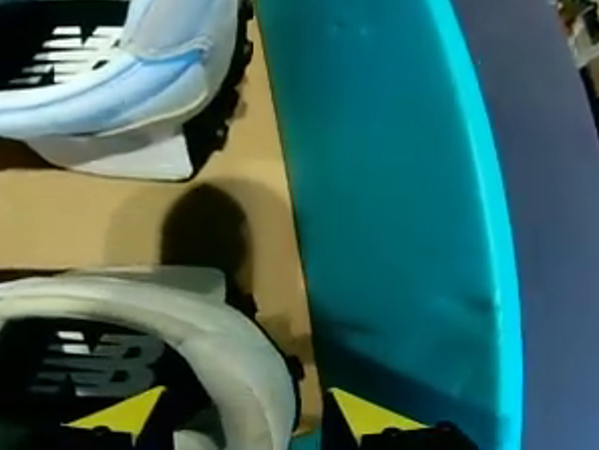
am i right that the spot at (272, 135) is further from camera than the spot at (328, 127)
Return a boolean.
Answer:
true
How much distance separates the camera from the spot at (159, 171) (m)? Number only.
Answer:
0.189
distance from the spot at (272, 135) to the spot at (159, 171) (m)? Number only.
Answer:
0.064
